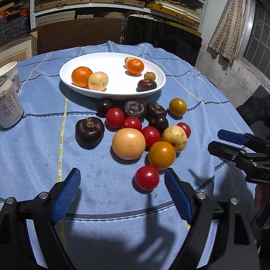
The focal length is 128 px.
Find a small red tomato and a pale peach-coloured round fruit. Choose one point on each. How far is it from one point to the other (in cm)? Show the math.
Small red tomato: at (146, 178), depth ≈ 13.8 cm
Pale peach-coloured round fruit: at (128, 143), depth ≈ 15.5 cm
Offset in the image plane ≈ 4.3 cm
Depth offset = 15.5 - 13.8 = 1.7 cm
Distance = √(offset in the image plane² + depth offset²) = √(4.3² + 1.7²) = 4.6 cm
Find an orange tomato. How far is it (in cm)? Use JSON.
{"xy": [162, 154], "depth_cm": 15.1}
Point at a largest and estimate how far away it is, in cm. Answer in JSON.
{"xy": [89, 131], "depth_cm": 17.0}
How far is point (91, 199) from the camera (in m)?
0.14
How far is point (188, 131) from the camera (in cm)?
19.3
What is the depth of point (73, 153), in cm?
17.1
